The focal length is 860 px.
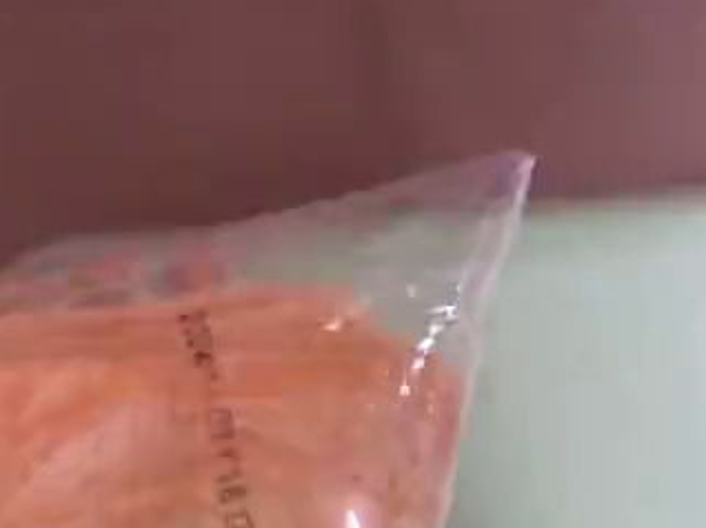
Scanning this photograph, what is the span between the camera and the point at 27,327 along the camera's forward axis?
0.14 metres

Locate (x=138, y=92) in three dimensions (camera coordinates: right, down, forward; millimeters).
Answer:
(-68, -55, 265)

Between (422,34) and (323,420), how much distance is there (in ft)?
0.63

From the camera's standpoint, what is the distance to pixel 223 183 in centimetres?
27.3

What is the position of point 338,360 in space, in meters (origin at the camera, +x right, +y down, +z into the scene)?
(-0.003, 0.015, 0.135)

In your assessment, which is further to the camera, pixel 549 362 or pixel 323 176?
pixel 549 362

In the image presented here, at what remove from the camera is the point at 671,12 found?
310mm

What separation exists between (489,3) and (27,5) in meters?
0.15

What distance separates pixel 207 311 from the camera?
0.485 ft

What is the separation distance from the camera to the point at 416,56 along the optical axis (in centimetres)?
28.8

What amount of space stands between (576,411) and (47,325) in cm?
20.9

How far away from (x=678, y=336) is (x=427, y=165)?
10.6 centimetres

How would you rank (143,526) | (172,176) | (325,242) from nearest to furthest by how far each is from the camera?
(143,526), (172,176), (325,242)

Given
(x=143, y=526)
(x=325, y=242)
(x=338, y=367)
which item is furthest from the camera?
(x=325, y=242)

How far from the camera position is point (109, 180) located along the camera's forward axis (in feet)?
0.87

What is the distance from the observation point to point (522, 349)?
11.81 inches

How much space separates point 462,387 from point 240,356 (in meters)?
0.12

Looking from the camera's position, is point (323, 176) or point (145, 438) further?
point (323, 176)

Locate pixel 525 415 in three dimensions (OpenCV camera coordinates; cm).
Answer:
(5.6, 5.1, 30.1)

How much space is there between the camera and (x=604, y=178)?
306 millimetres

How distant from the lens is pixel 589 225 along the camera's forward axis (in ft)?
0.99
